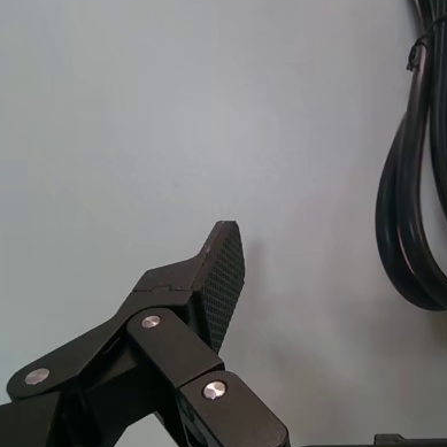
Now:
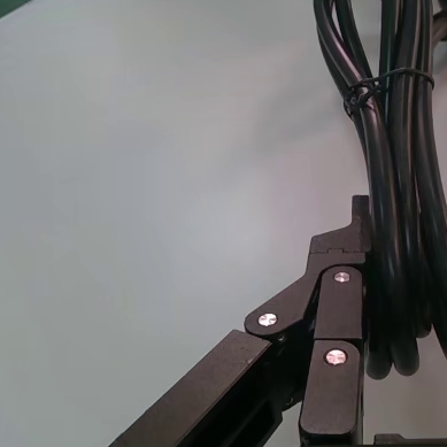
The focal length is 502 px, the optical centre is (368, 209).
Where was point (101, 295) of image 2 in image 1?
[75, 64]
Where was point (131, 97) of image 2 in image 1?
out of view
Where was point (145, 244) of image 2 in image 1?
[113, 20]
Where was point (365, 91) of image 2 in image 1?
moved
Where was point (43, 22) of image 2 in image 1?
out of view
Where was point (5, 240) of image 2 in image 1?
out of view
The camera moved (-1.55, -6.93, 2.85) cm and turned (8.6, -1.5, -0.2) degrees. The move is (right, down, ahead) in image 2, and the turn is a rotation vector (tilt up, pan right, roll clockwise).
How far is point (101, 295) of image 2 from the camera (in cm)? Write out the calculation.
In image 1: (75, 64)
Lens distortion: small
With the camera's turn undone = (75, 64) rotated by (-8.6, 1.5, 0.2) degrees = (101, 143)
Disparity in y = 143 - 295 = -152 px
Pixels from centre = 143 - 209 = -66 px
Depth = (focal length * move down - pixels from centre * move ahead) / disparity = (502 * (-6.93) - (-66) * 2.85) / (-152) = (-3478.86 - (-188.1)) / (-152) = -3290.76 / (-152) = 21.6 cm
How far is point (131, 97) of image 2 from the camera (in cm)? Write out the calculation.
In image 1: out of view, so can't triangulate
Depth by eye: about 27.9 cm
